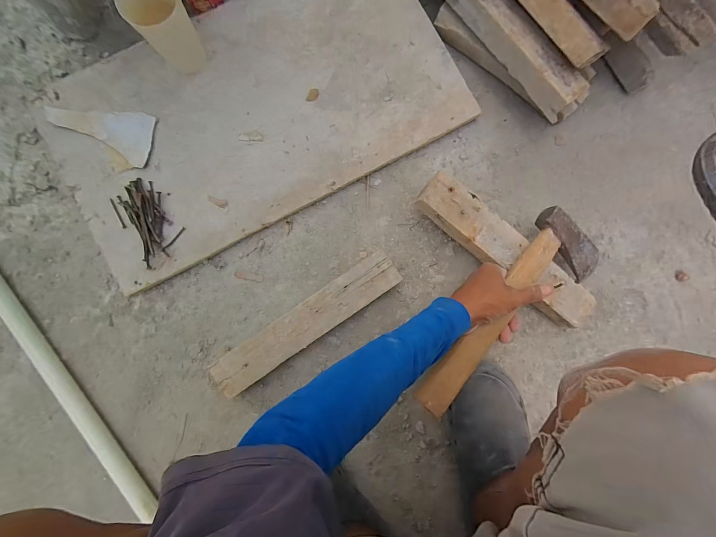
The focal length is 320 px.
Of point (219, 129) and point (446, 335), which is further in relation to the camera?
point (219, 129)

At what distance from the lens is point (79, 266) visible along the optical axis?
50.3 cm

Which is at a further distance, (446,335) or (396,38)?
(396,38)

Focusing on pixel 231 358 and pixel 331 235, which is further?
pixel 331 235

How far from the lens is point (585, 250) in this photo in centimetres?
46.4

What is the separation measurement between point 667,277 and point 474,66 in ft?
1.51

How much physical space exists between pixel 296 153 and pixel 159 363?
384mm

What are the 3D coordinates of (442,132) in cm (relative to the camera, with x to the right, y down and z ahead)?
(13.3, -21.4, 50.3)

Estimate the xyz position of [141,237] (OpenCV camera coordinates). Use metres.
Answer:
(-0.324, -0.046, 0.475)

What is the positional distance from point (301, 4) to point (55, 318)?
62.7 cm

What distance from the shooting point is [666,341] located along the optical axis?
1.616 feet

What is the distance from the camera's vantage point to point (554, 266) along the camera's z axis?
1.519 feet

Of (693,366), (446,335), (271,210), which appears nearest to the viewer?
(693,366)

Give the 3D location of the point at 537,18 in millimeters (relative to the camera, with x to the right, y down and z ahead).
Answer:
(245, -341, 434)

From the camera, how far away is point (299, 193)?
498 mm

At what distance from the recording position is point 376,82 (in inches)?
20.01

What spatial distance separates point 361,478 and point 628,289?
0.51 meters

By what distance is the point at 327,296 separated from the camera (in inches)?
18.10

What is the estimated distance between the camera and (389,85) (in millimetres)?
507

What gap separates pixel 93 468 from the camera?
0.46 m

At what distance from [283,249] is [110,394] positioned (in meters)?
0.34

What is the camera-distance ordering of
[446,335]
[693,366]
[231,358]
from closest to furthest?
[693,366] < [446,335] < [231,358]

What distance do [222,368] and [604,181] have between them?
658 mm
